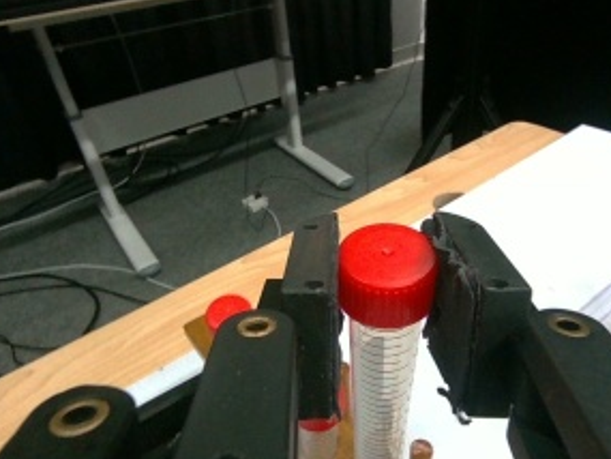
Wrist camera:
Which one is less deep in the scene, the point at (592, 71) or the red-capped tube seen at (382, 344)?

Should be the red-capped tube seen at (382, 344).

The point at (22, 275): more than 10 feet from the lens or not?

No

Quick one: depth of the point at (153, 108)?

I'd estimate 5.3 feet.

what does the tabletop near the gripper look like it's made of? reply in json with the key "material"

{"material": "wood"}

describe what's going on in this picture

a black robot gripper is holding a clear tube with a red screw cap over a table, with a grey carpeted floor, another table's legs and dark curtains in the background.

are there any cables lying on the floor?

yes, there are some cables on the floor.

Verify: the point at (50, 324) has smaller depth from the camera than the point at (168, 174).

Yes

